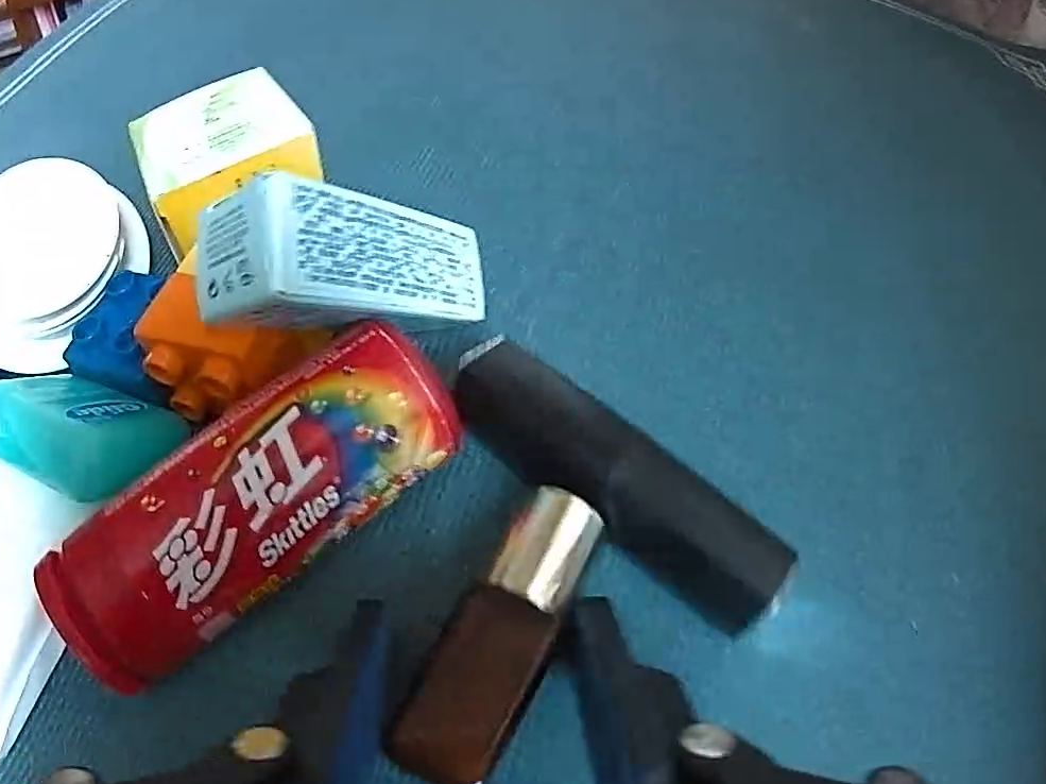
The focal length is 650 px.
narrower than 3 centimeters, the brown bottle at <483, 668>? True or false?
True
